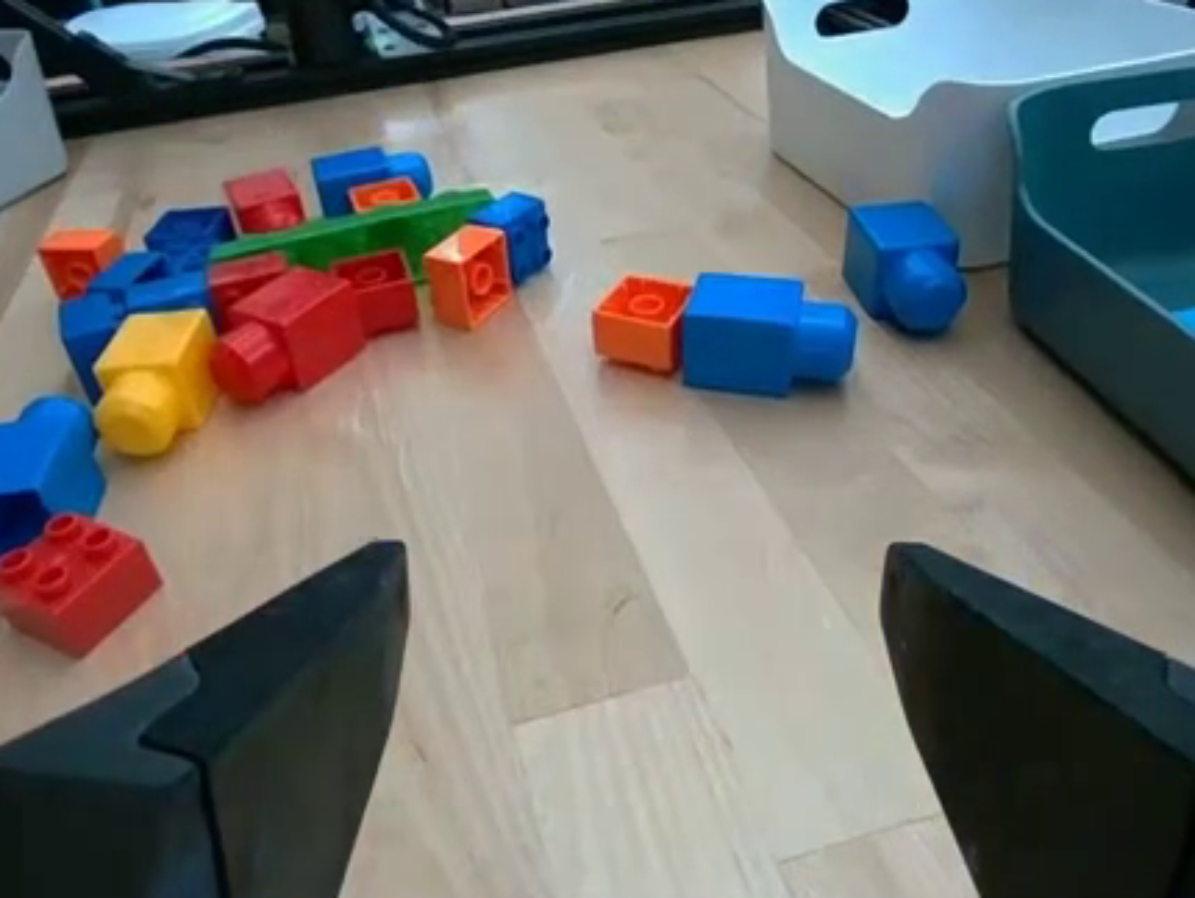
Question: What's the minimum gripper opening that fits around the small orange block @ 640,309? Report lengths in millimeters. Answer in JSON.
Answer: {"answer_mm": 35}

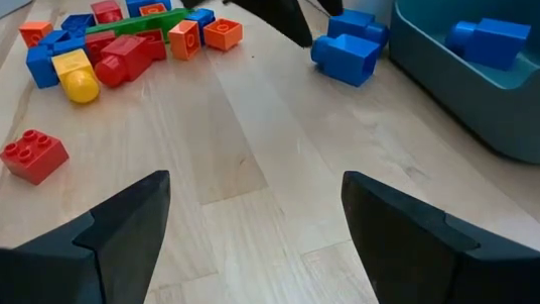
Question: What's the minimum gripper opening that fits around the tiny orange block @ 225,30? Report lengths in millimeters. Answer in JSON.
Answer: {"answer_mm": 46}

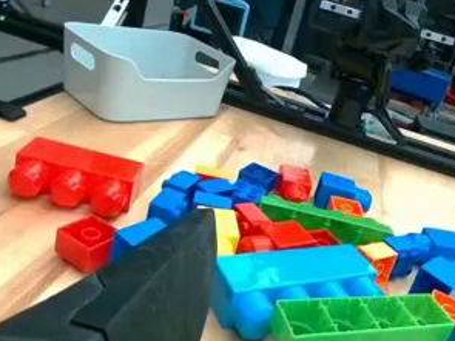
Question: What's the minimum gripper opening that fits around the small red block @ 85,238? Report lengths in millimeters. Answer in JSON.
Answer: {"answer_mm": 38}

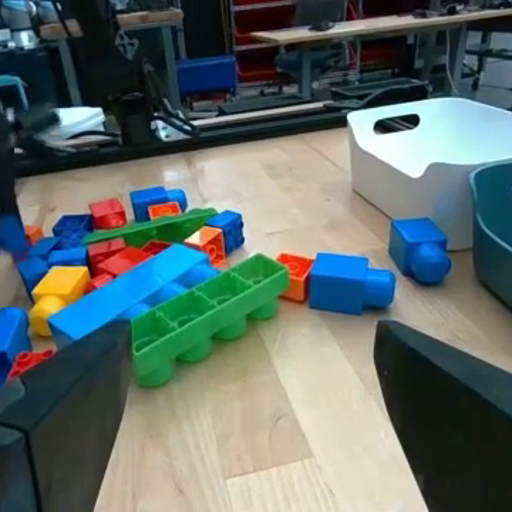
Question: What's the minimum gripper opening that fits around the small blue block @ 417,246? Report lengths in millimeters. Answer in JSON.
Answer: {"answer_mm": 45}

